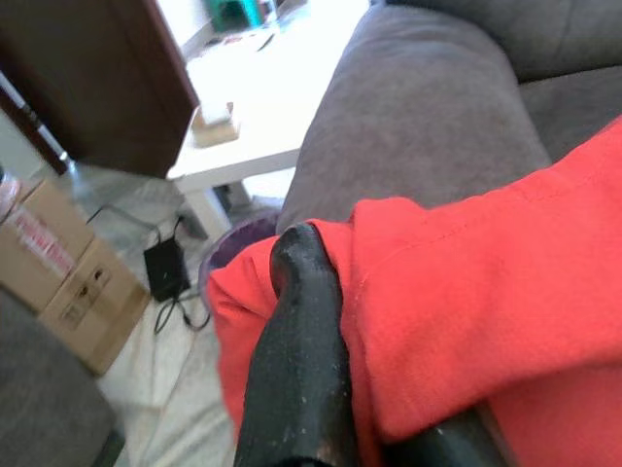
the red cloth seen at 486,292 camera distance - 57 mm
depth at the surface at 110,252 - 937 mm
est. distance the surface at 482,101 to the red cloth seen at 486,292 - 422 mm
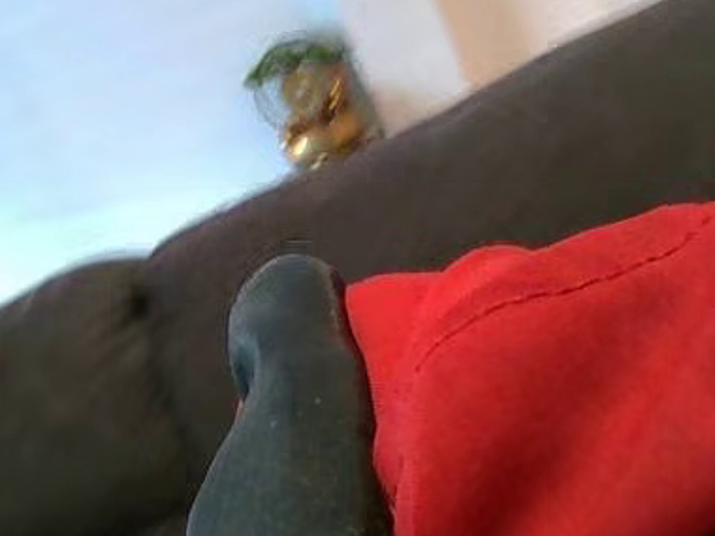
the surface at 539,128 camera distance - 515 mm
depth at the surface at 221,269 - 551 mm
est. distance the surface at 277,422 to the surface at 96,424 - 546 mm
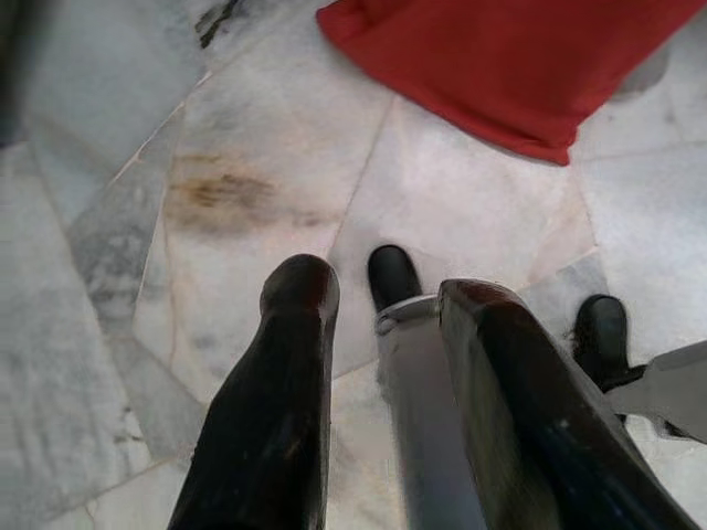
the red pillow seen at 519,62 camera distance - 476 mm
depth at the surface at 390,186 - 617 mm
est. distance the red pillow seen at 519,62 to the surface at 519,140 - 135 mm
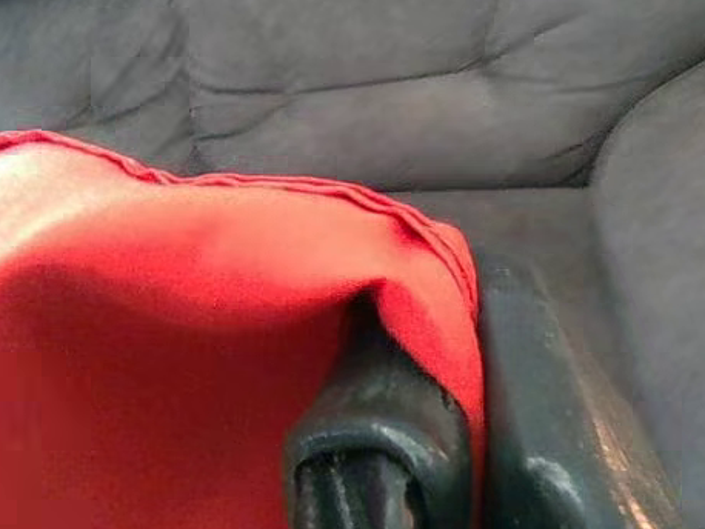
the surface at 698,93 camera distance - 517 mm
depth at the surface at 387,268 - 65 mm
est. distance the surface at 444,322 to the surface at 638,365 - 396 mm
